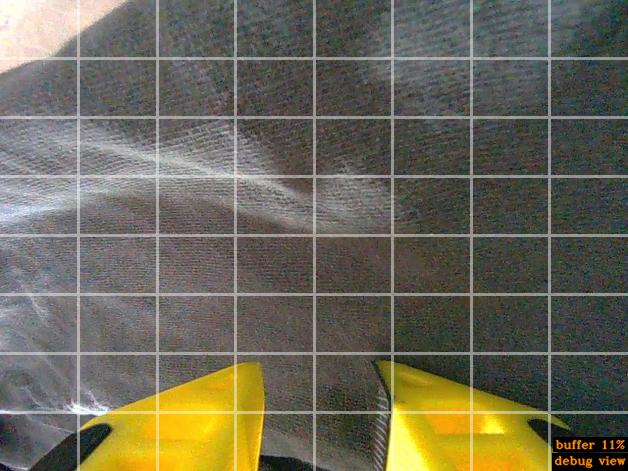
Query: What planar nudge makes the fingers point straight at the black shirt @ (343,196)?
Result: 0.4 cm right / 5.0 cm up.
